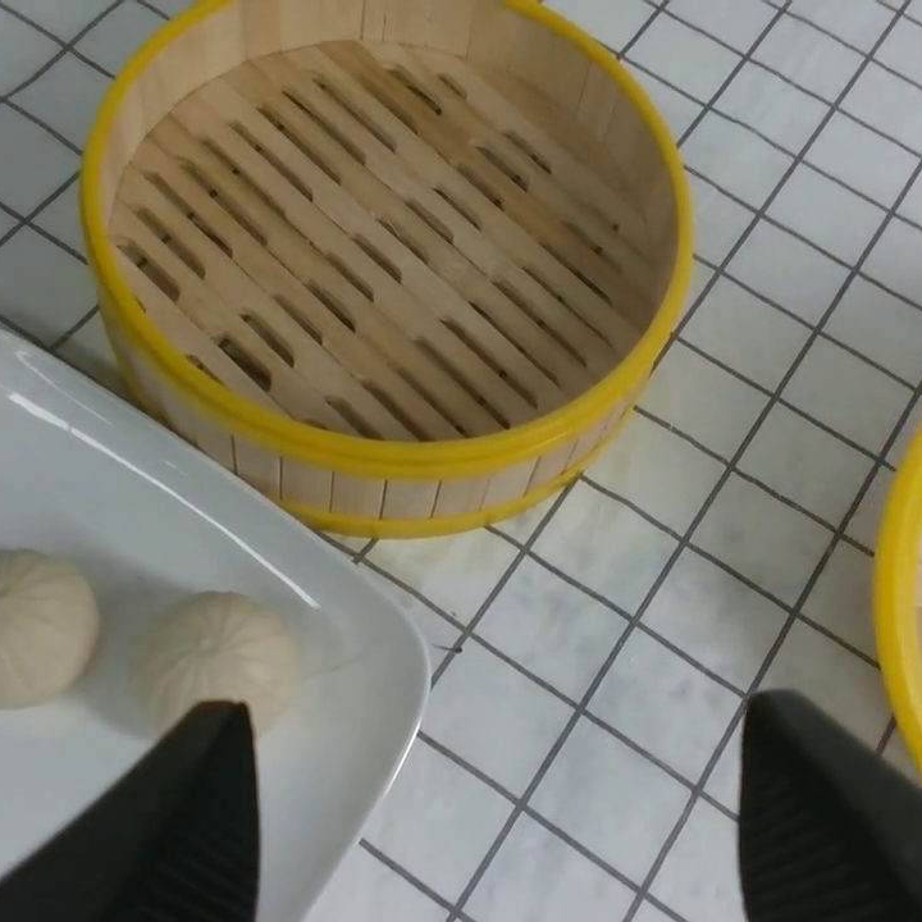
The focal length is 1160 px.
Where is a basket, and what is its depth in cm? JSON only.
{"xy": [387, 209], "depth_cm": 46.1}
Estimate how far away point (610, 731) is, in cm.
40.6
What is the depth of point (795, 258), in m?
0.504
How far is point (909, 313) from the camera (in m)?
0.497
